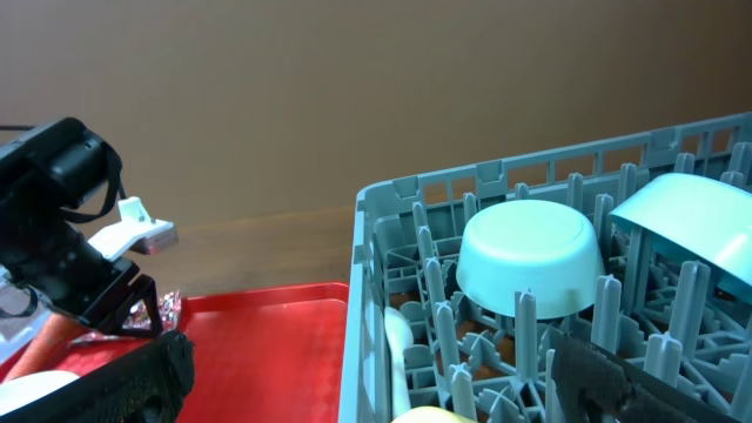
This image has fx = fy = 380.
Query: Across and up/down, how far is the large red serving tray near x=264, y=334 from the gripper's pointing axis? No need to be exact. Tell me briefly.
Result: It's 4 inches left and 8 inches down.
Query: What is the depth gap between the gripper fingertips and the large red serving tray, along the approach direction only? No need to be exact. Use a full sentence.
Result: Counting only the direction the gripper points, the large red serving tray is ahead of the jaw tips by 9 inches.
